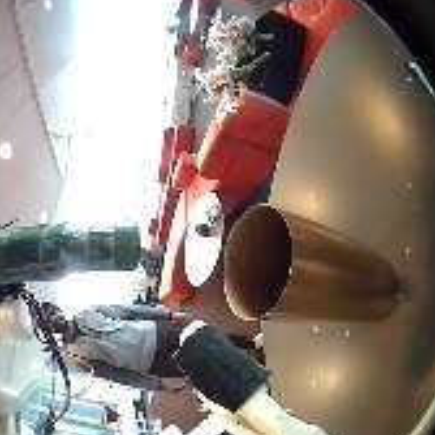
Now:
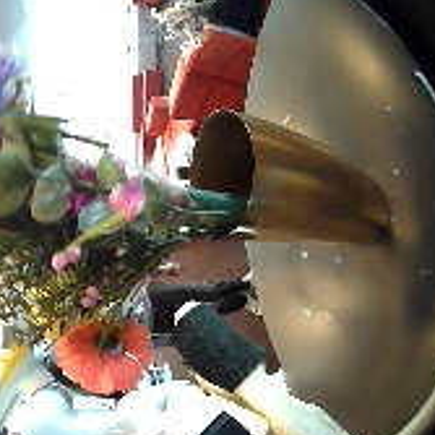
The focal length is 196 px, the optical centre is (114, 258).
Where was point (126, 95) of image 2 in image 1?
[156, 146]
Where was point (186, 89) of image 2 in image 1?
[215, 151]
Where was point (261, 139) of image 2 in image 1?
[298, 237]
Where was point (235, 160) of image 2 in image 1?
[269, 244]
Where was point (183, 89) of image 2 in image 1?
[213, 151]
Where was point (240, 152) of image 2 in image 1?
[275, 238]
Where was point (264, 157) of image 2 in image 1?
[301, 257]
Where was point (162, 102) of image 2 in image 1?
[190, 159]
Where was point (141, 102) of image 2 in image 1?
[170, 155]
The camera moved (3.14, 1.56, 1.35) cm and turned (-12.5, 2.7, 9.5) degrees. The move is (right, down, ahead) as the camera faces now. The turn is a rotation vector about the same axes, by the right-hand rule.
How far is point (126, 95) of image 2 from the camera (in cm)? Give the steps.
Same point in image 1: (156, 146)
Lens distortion: too large to triangulate
Depth by eye: about 376.5 cm
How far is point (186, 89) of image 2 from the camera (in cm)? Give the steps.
Same point in image 1: (215, 151)
Lens distortion: too large to triangulate
Depth by eye: about 107.6 cm
